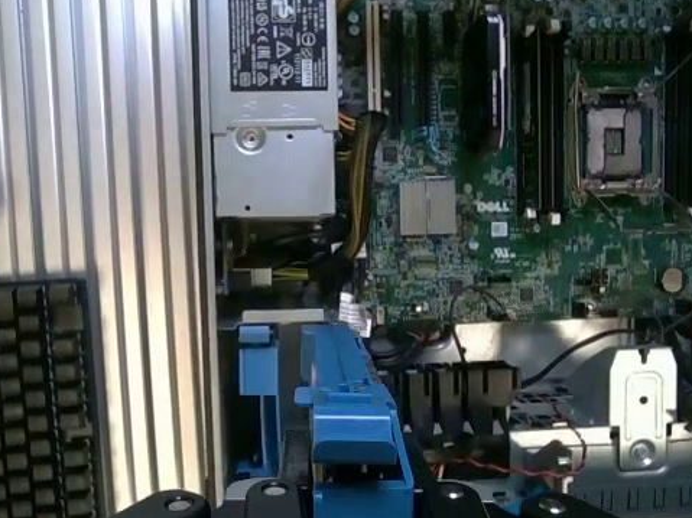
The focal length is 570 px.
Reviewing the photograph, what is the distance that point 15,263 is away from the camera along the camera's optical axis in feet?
1.45

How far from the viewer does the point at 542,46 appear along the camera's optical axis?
45.3cm

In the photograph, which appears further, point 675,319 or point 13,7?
point 675,319

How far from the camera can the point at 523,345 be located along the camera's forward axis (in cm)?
48.5

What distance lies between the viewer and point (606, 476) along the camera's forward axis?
39.7 cm

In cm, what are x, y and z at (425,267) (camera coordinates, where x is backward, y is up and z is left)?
(-46.0, -0.7, -6.3)

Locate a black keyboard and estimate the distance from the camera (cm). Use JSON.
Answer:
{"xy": [6, 427], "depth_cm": 41.0}

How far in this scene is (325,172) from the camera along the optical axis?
0.986 feet

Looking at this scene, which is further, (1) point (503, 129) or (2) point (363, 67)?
(2) point (363, 67)

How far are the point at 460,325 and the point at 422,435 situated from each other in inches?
4.70

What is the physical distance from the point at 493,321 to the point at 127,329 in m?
0.30

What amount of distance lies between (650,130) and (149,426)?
1.571 feet

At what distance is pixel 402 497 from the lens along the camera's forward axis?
115mm

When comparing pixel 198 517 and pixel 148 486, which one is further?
pixel 148 486

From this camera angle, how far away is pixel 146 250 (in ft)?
1.50

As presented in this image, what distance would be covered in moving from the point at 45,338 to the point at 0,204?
0.386 feet

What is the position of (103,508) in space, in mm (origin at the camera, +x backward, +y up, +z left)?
(-442, -204, 197)

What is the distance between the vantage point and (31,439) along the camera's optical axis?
416 mm
